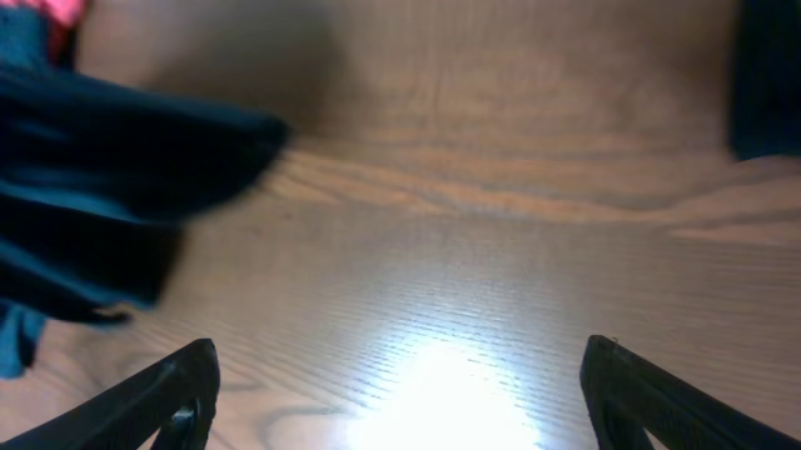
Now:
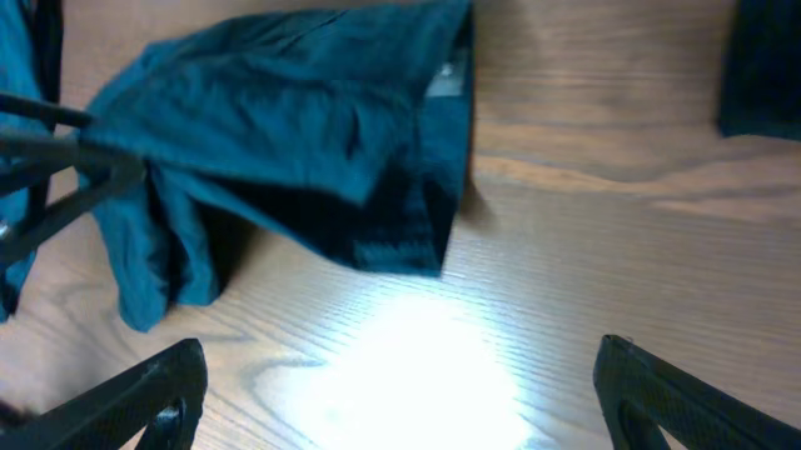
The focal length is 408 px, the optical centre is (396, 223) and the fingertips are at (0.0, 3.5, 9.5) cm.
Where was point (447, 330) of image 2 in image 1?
[462, 373]
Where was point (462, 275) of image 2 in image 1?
[474, 314]
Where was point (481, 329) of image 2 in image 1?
[498, 371]
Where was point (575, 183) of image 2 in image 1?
[585, 214]
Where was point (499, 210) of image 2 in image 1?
[508, 246]
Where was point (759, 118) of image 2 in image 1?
[773, 139]
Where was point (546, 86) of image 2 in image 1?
[547, 118]
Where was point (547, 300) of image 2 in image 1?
[564, 338]
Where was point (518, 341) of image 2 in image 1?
[537, 383]
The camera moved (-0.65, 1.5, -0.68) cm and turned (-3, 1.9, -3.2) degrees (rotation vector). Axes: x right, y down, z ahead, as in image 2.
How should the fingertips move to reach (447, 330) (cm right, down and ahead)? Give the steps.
In image 1: (462, 373)
Lens distortion: small
Corrected for the turn = (462, 373) rotated by (3, -1.9, 3.2) degrees = (439, 352)
Shift in y = 352 − 330 = 22 px
Pixels from centre = 352 − 223 = 129 px
Depth = (focal length × move down − pixels from centre × move ahead) ÷ shift = (408 × 1.5 − 129 × (-0.68)) ÷ 22 = (612 − (-87.72)) ÷ 22 = 699.72 ÷ 22 = 31.8 cm
Right of the camera = (x − centre x) × depth ÷ focal length = (447 − 396) × 31.8 ÷ 408 = 4.0 cm
Down from the camera = (y − centre y) × depth ÷ focal length = (330 − 223) × 31.8 ÷ 408 = 8.3 cm
Offset = (right, down, depth) − fingertips = (4.0, 8.3, 31.8) − (0.0, 3.5, 9.5) = (4.0, 4.8, 22.3) cm
Is that point where the fingertips would close? no
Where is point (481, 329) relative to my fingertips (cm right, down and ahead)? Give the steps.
In image 1: (498, 371)
Lens distortion: small
Corrected for the turn = (498, 371) rotated by (3, -1.9, 3.2) degrees = (474, 351)
Shift in y = 351 − 329 = 22 px
Pixels from centre = 351 − 223 = 128 px
Depth = (focal length × move down − pixels from centre × move ahead) ÷ shift = (408 × 1.5 − 128 × (-0.68)) ÷ 22 = (612 − (-87.04)) ÷ 22 = 699.04 ÷ 22 = 31.8 cm
Right of the camera = (x − centre x) × depth ÷ focal length = (481 − 396) × 31.8 ÷ 408 = 6.6 cm
Down from the camera = (y − centre y) × depth ÷ focal length = (329 − 223) × 31.8 ÷ 408 = 8.3 cm
Offset = (right, down, depth) − fingertips = (6.6, 8.3, 31.8) − (0.0, 3.5, 9.5) = (6.6, 4.8, 22.3) cm
Is that point where the fingertips would close? no
